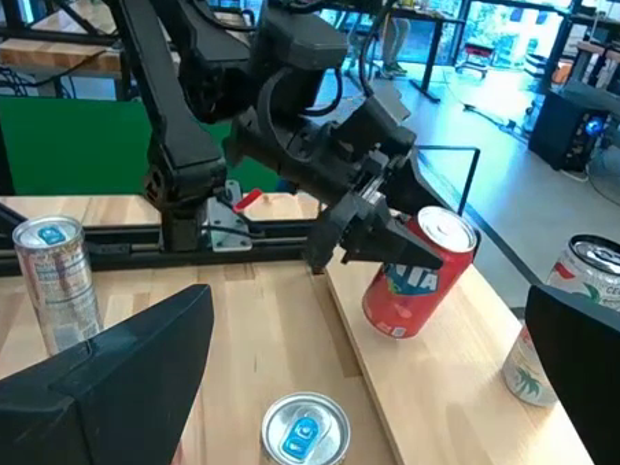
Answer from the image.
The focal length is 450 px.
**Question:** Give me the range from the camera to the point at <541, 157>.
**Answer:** about 130.8 inches

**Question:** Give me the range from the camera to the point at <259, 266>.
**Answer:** about 23.7 inches

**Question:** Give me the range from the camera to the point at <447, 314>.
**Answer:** about 19.1 inches

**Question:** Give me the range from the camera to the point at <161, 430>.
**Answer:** about 3.3 inches

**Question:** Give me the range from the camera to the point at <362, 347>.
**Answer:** about 17.2 inches

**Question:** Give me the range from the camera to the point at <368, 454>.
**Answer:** about 15.4 inches

